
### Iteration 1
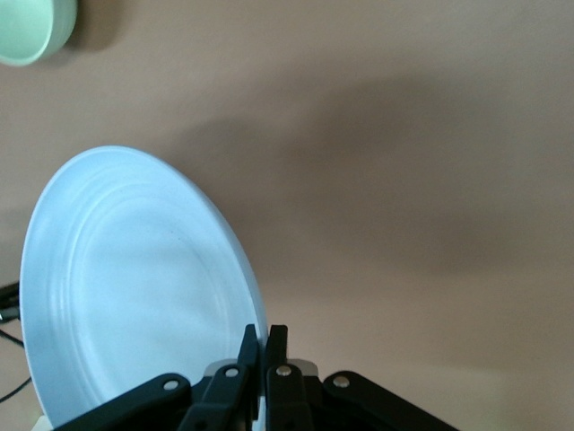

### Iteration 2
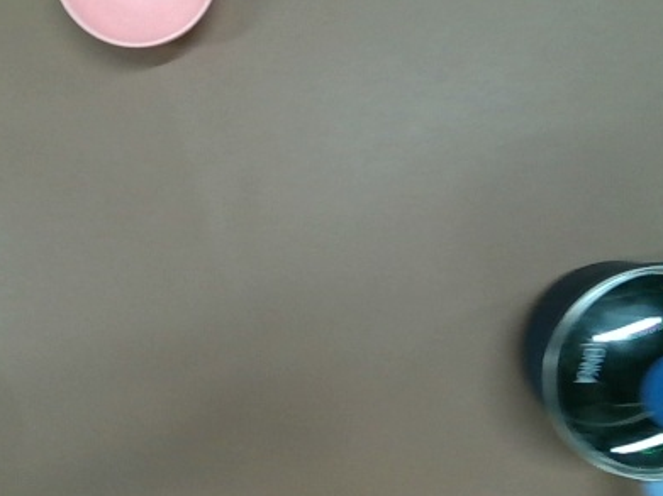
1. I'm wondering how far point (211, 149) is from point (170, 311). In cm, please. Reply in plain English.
Roughly 15.1 centimeters.
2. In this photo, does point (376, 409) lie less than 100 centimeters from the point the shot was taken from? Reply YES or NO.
YES
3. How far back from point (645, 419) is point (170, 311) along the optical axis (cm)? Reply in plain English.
I'd say 8.8 centimeters.
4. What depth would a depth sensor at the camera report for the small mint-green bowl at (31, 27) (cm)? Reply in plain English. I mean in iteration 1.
36.6 centimeters from the camera.
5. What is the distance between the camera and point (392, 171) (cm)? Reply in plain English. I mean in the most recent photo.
About 59.4 centimeters.
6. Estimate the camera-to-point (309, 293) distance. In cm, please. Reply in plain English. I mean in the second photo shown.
That's 59.7 centimeters.
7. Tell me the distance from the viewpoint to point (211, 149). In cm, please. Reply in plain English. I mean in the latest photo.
Roughly 59.2 centimeters.
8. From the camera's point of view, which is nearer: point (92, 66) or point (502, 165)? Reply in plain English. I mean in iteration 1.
The closer one is point (502, 165).
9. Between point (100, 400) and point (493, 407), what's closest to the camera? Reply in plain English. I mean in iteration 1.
The nearer one is point (100, 400).
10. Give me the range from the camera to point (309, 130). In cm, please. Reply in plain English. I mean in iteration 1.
Roughly 33.9 centimeters.
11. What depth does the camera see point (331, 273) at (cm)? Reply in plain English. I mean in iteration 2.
Roughly 59.7 centimeters.
